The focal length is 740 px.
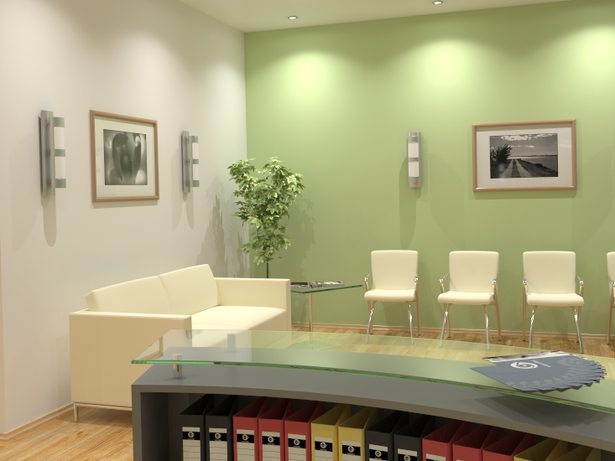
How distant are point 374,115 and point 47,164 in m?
3.98

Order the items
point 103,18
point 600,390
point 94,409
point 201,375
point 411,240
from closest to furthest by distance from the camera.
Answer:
point 600,390 → point 201,375 → point 94,409 → point 103,18 → point 411,240

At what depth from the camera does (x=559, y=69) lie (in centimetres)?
741

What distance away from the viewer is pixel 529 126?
24.7 feet

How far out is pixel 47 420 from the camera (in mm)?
5054

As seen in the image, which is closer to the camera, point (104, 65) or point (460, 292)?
point (104, 65)

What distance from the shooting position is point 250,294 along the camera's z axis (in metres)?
6.71

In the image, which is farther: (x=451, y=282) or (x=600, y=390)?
(x=451, y=282)

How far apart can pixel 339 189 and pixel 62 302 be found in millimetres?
3734

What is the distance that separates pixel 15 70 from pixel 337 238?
427 cm

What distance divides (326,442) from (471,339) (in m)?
6.08

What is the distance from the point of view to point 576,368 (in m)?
1.65

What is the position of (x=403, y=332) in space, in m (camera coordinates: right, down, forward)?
(1.02, 1.08, 7.99)

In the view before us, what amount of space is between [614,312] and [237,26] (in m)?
4.88

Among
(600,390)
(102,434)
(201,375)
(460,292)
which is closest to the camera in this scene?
(600,390)

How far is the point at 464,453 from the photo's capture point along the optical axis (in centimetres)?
159

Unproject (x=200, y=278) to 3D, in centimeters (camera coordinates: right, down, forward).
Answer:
(-94, 42, 652)

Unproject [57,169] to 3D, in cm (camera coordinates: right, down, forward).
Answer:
(-169, -41, 496)

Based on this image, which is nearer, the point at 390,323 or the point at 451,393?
the point at 451,393

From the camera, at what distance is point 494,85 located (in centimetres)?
761

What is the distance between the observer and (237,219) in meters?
8.23

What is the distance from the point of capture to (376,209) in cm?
806

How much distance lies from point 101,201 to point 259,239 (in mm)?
2513
